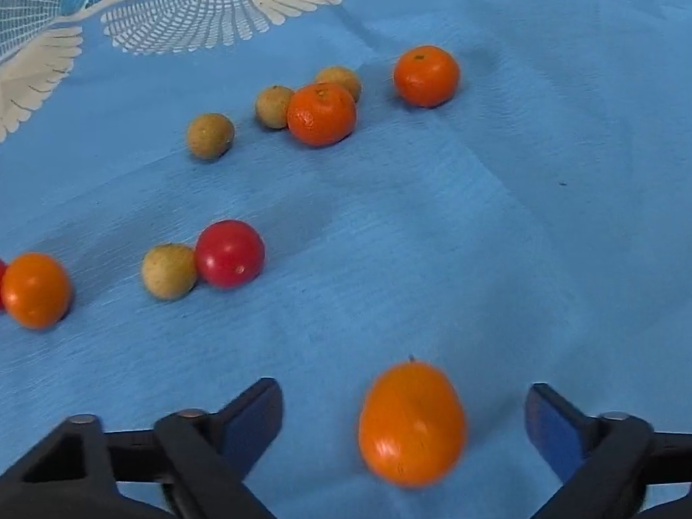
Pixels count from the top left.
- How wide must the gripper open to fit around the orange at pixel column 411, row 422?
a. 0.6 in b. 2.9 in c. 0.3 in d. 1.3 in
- d
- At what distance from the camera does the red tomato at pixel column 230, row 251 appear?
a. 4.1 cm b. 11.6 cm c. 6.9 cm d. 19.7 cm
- d
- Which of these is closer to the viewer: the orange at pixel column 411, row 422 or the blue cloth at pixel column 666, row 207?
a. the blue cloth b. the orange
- b
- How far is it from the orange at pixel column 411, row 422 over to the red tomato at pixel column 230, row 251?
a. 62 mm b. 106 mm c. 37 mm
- b
